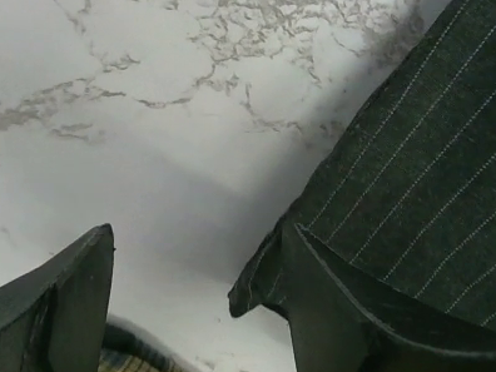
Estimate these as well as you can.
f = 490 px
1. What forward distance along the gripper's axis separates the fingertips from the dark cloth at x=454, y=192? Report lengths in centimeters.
1.7 centimeters
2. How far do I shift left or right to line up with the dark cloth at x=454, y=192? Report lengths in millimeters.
right 85 millimeters
